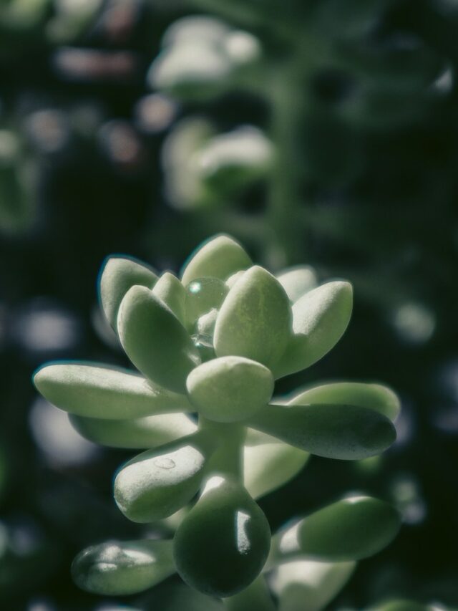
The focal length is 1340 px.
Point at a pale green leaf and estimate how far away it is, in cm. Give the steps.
Position in the image: (105, 391)
Opposite edges: (33, 379), (192, 408)
Apparent size = √((192 − 33)² + (408 − 379)²) = 162 px
Physical size ≈ 2.3 cm
Depth = focal length × physical size ÷ apparent size = 1340 × 2.3 ÷ 162 = 19.0 cm
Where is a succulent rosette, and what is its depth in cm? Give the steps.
Position in the image: (223, 424)
Opposite edges: (192, 255), (266, 607)
Apparent size = √((266 − 192)² + (607 − 255)²) = 360 px
Physical size ≈ 5.1 cm
Depth = focal length × physical size ÷ apparent size = 1340 × 5.1 ÷ 360 = 19.0 cm
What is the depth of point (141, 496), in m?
0.178
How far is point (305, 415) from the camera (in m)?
0.190
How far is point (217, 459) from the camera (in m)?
0.197
